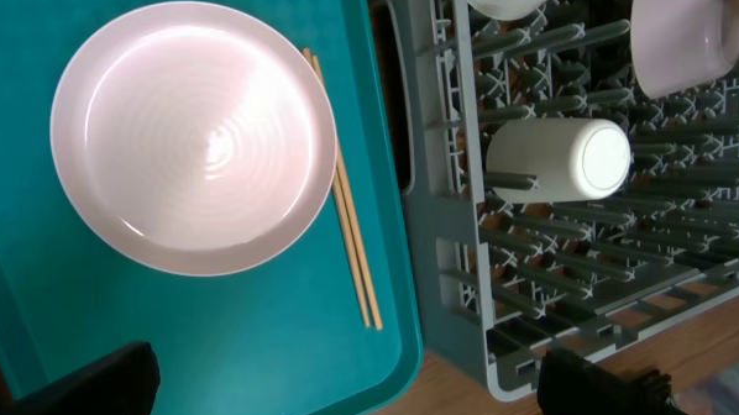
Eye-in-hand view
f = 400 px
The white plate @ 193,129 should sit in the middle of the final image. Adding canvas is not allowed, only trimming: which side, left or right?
right
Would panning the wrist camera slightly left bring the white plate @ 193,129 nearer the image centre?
yes
